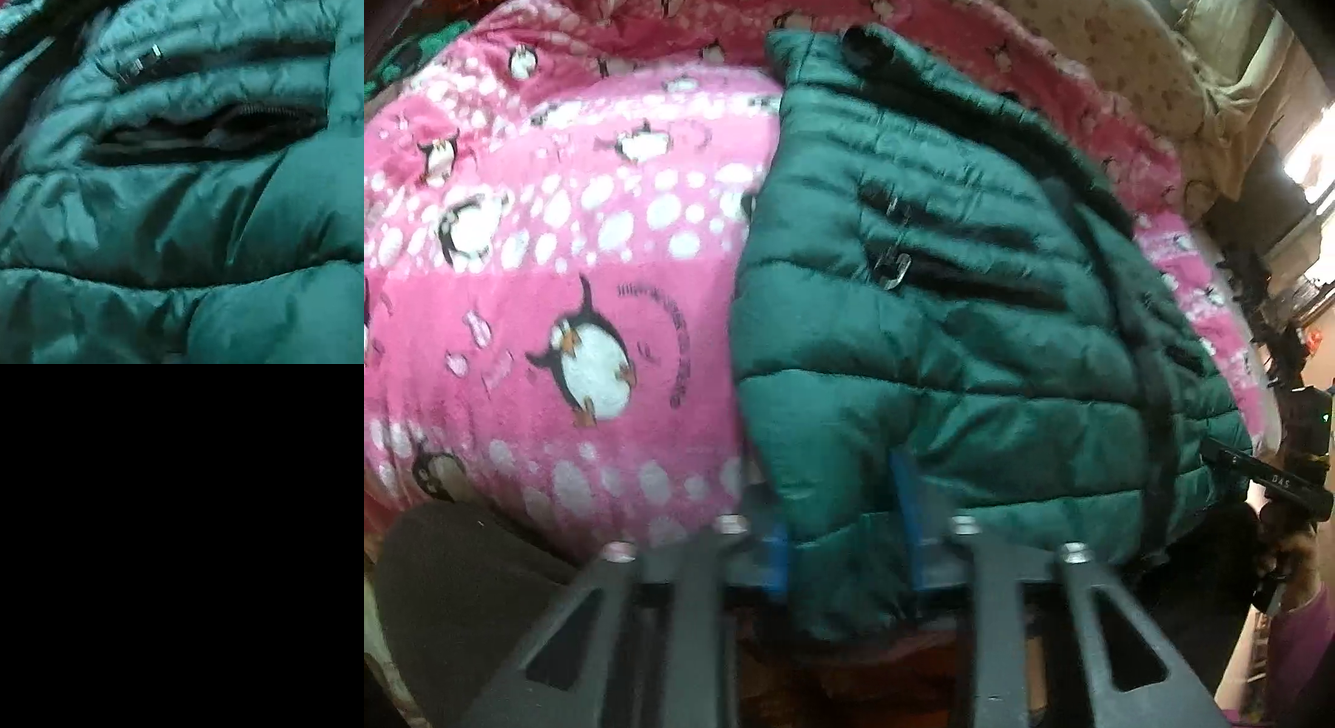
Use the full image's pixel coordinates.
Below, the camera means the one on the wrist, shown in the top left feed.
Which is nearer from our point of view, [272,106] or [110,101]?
[272,106]

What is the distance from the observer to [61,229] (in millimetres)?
155

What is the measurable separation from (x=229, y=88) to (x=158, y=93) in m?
0.038

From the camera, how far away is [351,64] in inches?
4.83

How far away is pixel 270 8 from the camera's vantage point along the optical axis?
177 millimetres

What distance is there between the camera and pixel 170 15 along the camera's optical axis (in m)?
0.224

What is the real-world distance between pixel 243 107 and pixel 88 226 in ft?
0.232

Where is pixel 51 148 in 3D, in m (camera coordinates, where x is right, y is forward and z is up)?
(-0.066, 0.194, 0.019)

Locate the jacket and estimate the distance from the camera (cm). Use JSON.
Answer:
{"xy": [201, 193], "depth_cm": 12.3}

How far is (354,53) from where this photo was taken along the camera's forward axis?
12.7cm

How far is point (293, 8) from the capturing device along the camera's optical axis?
0.168 m

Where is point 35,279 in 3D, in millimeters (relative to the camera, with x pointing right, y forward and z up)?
(-60, 151, -37)

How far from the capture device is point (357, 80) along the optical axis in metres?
0.115

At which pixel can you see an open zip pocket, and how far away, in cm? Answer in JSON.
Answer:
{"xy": [207, 137], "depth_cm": 14.1}

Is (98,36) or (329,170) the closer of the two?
(329,170)

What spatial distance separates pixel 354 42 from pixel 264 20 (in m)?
0.054

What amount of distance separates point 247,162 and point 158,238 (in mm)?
37

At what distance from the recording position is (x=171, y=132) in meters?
0.152
